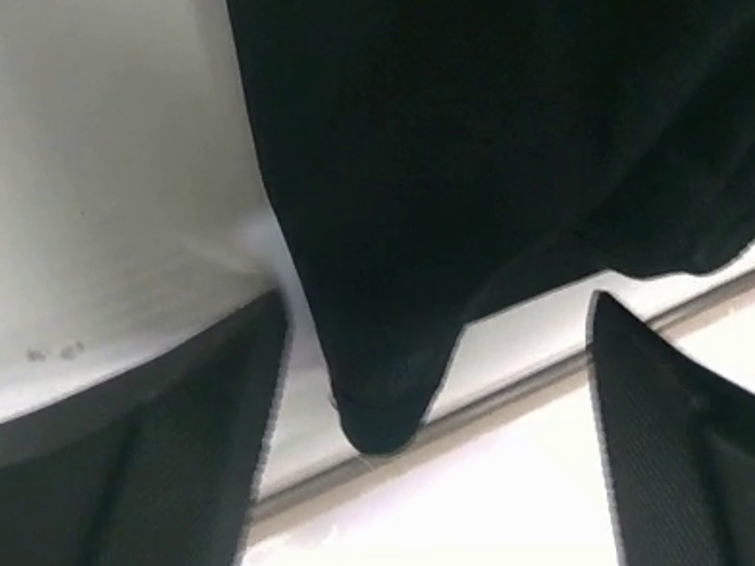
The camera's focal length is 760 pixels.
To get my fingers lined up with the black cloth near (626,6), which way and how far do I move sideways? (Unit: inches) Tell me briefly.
Something like 1.2 in to the right.
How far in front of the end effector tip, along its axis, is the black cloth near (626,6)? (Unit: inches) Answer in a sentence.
That'd be 0.5 in.
